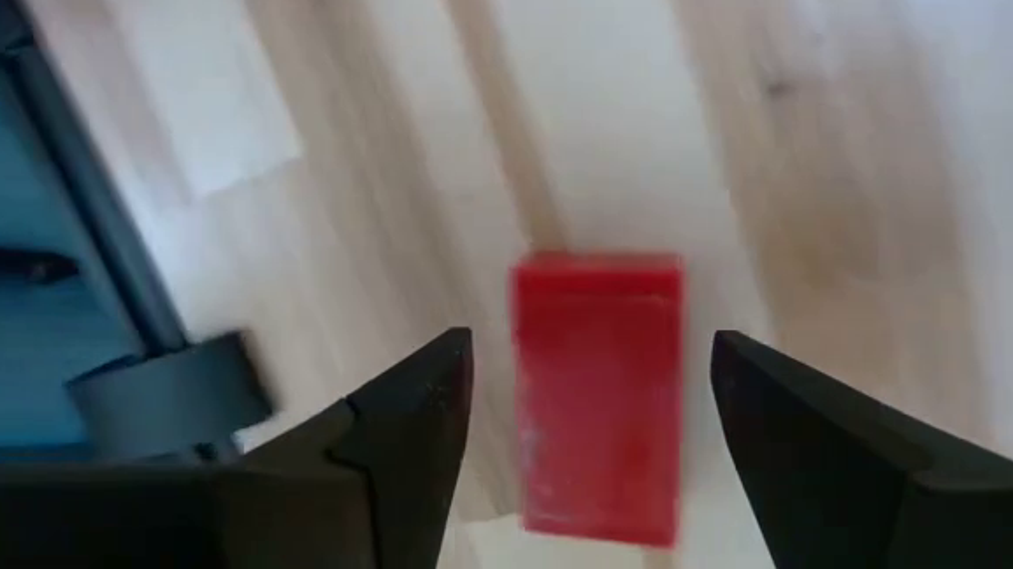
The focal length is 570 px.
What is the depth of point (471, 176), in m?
0.121
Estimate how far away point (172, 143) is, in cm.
13.2
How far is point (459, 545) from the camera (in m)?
0.145
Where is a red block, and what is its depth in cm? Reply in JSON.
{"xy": [596, 302], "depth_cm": 10.5}
